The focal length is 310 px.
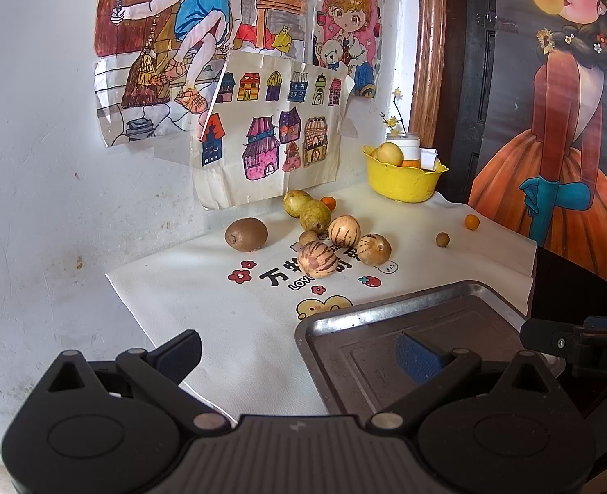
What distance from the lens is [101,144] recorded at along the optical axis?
12.01 inches

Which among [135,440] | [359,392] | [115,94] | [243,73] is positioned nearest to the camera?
[135,440]

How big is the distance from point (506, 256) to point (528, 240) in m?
0.163

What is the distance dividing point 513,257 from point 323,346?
0.461 m

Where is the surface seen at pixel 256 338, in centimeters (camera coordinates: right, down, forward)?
(-4.9, 9.5, 30.6)

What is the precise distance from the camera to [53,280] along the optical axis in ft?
1.015

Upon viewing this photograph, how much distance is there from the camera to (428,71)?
2.105ft

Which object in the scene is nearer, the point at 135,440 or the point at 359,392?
the point at 135,440

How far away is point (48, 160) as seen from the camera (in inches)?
10.13

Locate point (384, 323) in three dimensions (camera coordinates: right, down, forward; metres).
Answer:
(0.095, 0.088, 0.338)

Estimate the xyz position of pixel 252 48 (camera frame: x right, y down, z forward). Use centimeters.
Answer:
(-7.9, -31.7, 40.6)

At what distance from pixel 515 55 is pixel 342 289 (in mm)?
891

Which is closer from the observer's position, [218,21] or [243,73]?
[218,21]

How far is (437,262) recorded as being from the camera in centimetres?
47.0

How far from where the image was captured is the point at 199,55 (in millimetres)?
349

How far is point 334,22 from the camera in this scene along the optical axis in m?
0.497

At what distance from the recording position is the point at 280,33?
0.423 m

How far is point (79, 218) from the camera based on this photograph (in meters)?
0.317

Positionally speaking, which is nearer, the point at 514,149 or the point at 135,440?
the point at 135,440

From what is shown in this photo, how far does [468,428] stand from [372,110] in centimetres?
77.3

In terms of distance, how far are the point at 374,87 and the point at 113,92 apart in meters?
0.600

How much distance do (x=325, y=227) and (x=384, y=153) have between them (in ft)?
0.815

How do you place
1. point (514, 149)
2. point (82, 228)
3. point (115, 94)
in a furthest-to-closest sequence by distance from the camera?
point (514, 149), point (82, 228), point (115, 94)
